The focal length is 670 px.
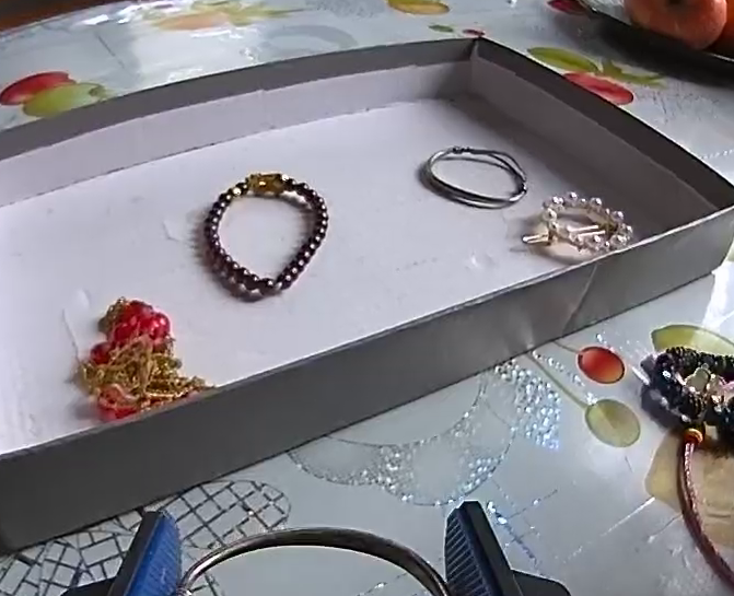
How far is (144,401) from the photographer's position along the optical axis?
7.49 inches

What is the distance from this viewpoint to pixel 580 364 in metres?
0.223

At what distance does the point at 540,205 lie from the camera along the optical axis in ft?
0.979

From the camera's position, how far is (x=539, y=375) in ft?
0.713

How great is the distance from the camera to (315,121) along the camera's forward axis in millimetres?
349

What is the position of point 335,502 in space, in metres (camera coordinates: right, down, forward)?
(-0.008, 0.055, 0.176)

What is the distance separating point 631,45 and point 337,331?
462 millimetres

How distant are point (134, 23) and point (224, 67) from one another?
148 millimetres

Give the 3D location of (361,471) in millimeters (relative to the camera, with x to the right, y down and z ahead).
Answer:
(-1, 48, 184)

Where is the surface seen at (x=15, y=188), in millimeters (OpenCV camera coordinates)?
(-161, -54, 280)

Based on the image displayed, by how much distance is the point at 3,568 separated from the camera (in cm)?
14.9

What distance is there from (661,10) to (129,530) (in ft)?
1.720

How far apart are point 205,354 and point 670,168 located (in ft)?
0.719

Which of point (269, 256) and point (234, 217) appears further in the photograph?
point (234, 217)

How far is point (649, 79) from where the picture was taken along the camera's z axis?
0.471 m

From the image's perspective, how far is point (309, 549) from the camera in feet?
0.536

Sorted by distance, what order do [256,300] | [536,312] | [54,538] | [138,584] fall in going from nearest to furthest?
[138,584] < [54,538] < [536,312] < [256,300]

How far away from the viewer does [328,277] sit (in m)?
0.249

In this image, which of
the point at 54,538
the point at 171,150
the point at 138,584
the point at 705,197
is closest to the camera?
the point at 138,584

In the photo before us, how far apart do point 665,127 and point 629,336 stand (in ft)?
0.746

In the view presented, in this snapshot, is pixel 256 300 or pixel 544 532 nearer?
pixel 544 532

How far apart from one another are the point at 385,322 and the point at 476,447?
0.190 feet

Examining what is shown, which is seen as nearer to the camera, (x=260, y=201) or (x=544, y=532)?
(x=544, y=532)
